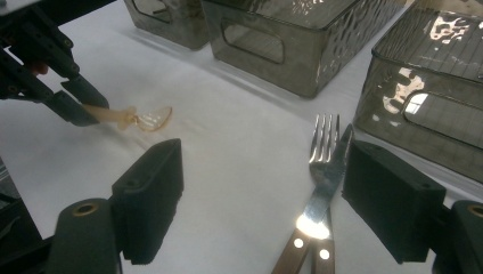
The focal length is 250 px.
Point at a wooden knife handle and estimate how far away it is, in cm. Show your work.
Location: (292, 257)
Endpoints: (284, 250), (303, 260)
Apparent size = sqrt((303 - 284)^2 + (260 - 250)^2) = 21 px
Physical size: about 1.3 cm
Depth = focal length * physical size / apparent size = 250 * 1.3 / 21 = 15.5 cm
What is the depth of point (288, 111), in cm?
25.1
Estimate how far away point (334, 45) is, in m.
0.228
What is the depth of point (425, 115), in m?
0.222
